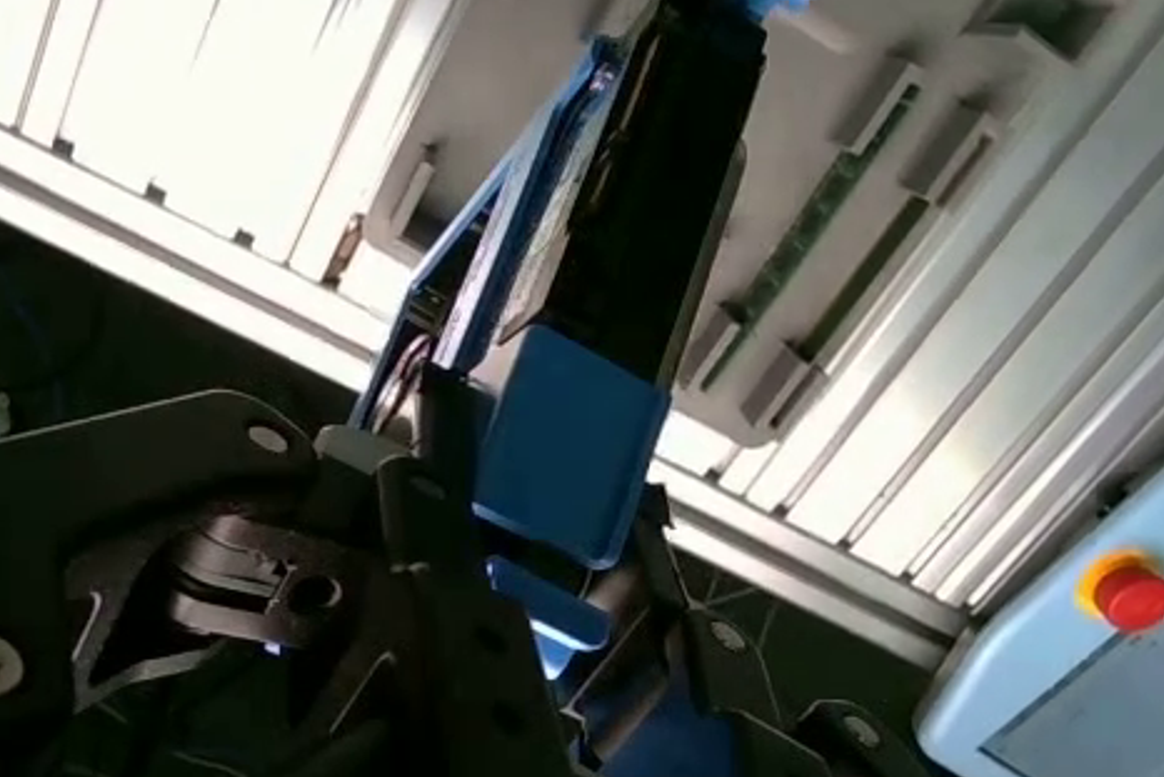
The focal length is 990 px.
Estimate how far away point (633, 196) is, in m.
0.14
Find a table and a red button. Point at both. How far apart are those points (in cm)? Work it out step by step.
Table: pixel (151, 91), depth ≈ 38.8 cm
Red button: pixel (1135, 595), depth ≈ 43.7 cm
Gap in the image plane ≈ 47.1 cm
Depth gap = 43.7 − 38.8 = 4.9 cm
Distance = √(gap in the image plane² + depth gap²) = √(47.1² + 4.9²) = 47.4 cm
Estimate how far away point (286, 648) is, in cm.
11.0
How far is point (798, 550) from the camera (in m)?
0.49
